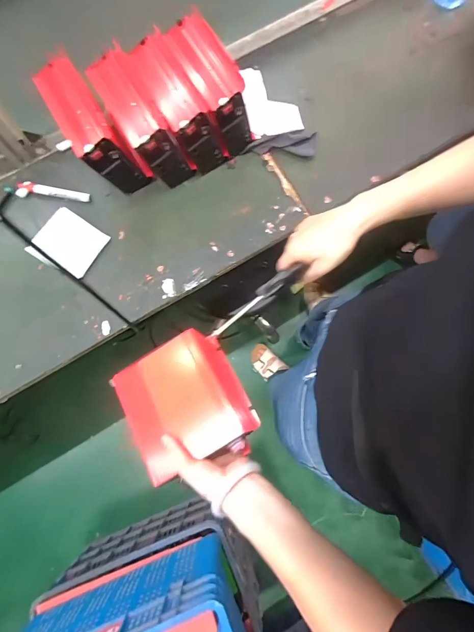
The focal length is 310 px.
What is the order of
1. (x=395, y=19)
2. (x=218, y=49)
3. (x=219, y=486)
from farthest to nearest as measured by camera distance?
1. (x=395, y=19)
2. (x=218, y=49)
3. (x=219, y=486)

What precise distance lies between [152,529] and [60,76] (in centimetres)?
120.7

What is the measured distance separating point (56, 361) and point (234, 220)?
414 millimetres

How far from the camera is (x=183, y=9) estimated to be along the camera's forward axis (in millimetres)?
855

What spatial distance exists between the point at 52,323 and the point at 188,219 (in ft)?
1.029

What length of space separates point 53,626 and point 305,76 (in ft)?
4.407

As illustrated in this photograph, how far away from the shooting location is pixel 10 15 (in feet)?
2.313

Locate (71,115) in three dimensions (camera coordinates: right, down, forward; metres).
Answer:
(-0.253, -0.305, 0.479)

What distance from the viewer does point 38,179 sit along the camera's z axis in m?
0.585

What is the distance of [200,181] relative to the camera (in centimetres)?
62.2

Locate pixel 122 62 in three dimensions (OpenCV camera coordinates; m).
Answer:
(-0.178, -0.391, 0.485)

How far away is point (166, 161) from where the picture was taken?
539 millimetres

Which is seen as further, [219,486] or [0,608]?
[0,608]

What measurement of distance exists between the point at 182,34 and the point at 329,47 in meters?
0.348

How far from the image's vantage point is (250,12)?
2.939ft

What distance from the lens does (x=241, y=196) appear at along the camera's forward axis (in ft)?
2.042

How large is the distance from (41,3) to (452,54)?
0.908 metres

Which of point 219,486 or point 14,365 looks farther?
point 14,365

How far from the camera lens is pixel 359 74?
2.152 feet

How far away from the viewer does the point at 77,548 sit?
3.797 ft

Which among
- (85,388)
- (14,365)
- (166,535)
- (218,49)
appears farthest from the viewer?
(85,388)

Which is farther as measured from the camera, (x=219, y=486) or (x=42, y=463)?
(x=42, y=463)

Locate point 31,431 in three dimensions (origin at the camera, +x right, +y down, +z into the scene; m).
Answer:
(-0.722, 0.407, 1.102)
